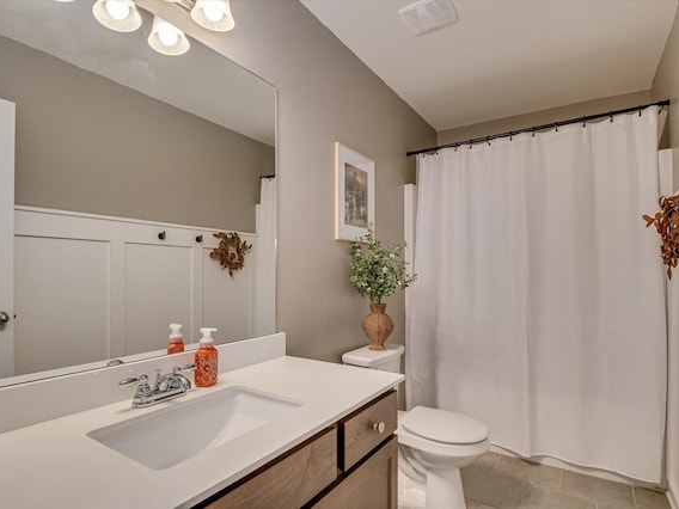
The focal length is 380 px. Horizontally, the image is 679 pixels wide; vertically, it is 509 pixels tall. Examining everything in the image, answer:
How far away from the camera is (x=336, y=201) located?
1.95 metres

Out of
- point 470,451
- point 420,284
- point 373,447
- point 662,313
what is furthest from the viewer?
point 420,284

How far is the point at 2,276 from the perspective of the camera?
87 centimetres

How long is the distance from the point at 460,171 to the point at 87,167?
218 centimetres

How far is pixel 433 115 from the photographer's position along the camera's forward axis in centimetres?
301

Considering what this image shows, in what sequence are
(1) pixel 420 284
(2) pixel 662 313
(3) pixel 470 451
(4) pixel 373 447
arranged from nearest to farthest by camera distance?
(4) pixel 373 447
(3) pixel 470 451
(2) pixel 662 313
(1) pixel 420 284

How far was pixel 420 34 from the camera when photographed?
1985mm

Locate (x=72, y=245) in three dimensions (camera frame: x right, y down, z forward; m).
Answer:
(-0.68, -0.02, 0.98)

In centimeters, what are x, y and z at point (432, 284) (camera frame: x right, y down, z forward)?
(64, 21, 263)

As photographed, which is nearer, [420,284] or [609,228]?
[609,228]

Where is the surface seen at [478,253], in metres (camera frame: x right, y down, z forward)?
(0.90, 0.00, 2.47)

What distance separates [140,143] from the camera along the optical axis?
113 centimetres

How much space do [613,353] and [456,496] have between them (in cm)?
119

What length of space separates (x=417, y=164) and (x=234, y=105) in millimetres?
1645

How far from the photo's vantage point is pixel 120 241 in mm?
1079

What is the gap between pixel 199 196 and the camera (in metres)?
1.30

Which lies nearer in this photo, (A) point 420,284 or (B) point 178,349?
(B) point 178,349

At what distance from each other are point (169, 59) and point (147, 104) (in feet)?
0.63

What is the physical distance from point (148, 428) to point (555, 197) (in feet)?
7.70

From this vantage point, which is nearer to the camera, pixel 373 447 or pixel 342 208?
pixel 373 447

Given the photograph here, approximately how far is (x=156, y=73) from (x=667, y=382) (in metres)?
2.69

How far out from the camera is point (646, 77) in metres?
2.40

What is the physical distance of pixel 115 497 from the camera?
0.58 metres
